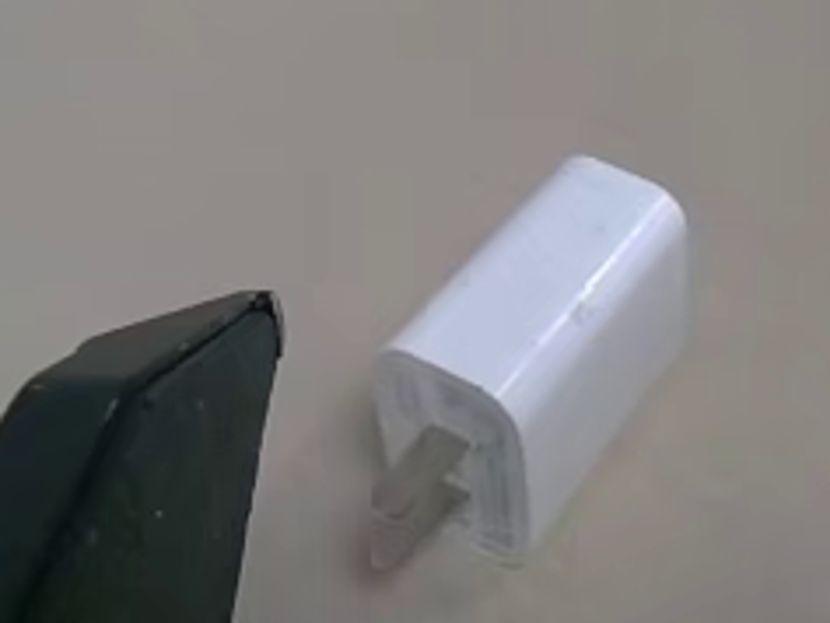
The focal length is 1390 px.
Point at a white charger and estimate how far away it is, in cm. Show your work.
Position in the image: (530, 362)
Edges: (373, 565), (653, 184)
Span in pixels = sqrt((653 - 373)**2 + (565 - 184)**2) = 473 px
Physical span ~ 6.6 cm
Depth = focal length * physical span / span in pixels = 1390 * 6.6 / 473 = 19.4 cm
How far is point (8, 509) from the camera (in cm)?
6.8
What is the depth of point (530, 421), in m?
0.176
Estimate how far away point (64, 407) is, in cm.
7.5
